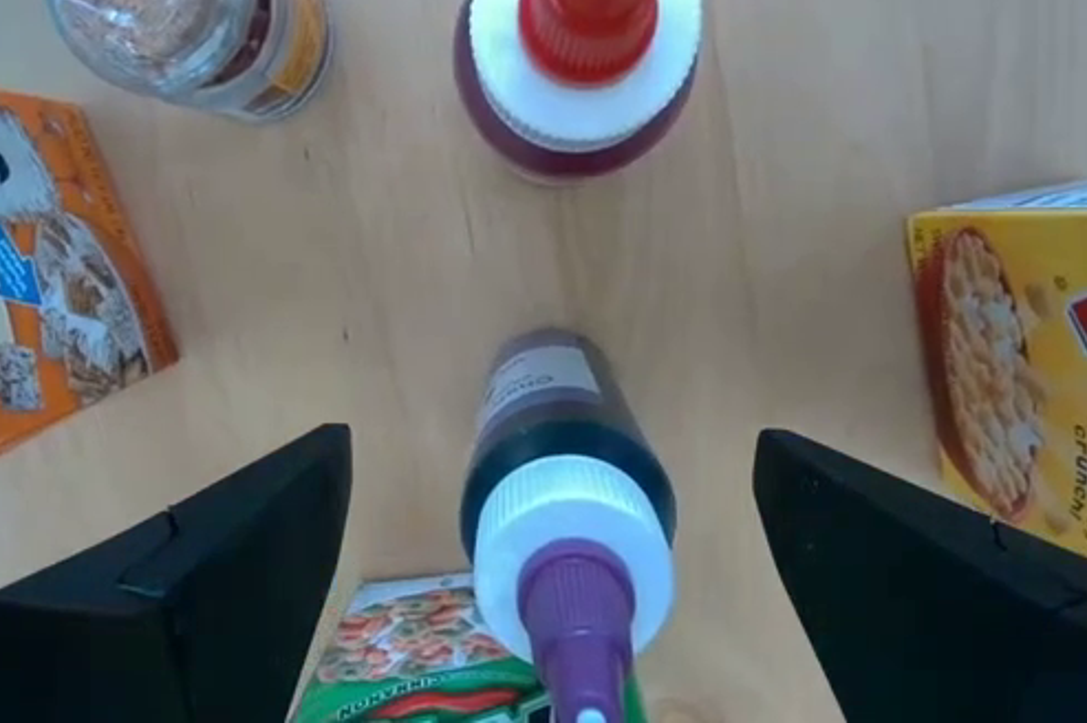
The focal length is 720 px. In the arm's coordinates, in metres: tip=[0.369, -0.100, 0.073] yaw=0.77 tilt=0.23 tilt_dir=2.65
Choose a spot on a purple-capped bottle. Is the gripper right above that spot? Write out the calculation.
Purple-capped bottle: pixel (567, 512)
Going straight down, the gripper lands at: (551, 457)
Offset right in the image: about 0.002 m
Offset up in the image: about -0.002 m
Image right, in the arm's axes = (cos(yaw), sin(yaw)) = (cos(0.77), sin(0.77)) = (0.718, 0.696)
Image up, in the arm's axes = (-sin(yaw), cos(yaw)) = (-0.696, 0.718)
Move = offset right * image right + offset up * image up = 0.002 * (0.718, 0.696) + (-0.002) * (-0.696, 0.718) = (0.003, 0.000) m
Target = tip + move = (0.369, -0.100) + (0.003, 0.000) = (0.372, -0.100) m
Length of the move = sqrt(0.003^2 + 0.000^2) = 0.003 m
Lined up (within 0.02 m)? 0.003 < 0.02, so yes
